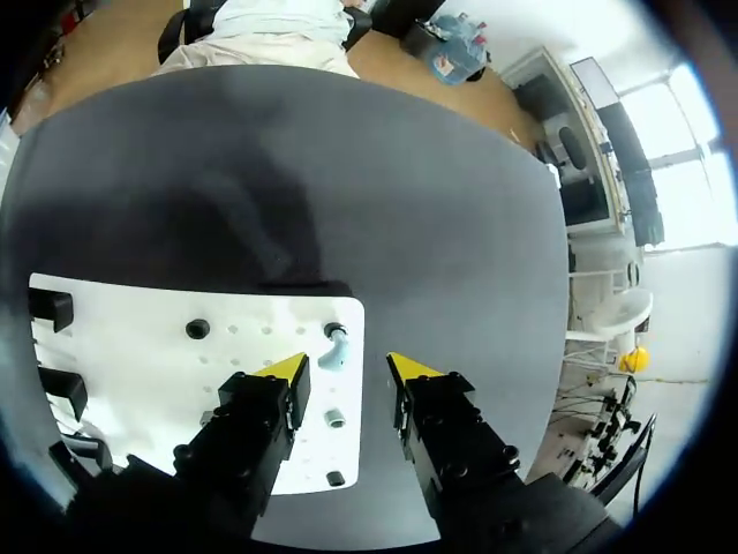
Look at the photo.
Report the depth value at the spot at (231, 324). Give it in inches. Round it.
5
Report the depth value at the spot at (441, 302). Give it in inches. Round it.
7
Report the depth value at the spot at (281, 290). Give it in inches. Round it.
6
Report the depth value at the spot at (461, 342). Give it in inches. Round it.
7
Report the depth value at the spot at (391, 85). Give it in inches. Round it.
43
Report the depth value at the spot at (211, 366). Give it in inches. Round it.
5
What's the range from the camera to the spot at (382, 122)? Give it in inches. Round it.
7
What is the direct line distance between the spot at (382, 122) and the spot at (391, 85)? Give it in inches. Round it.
52
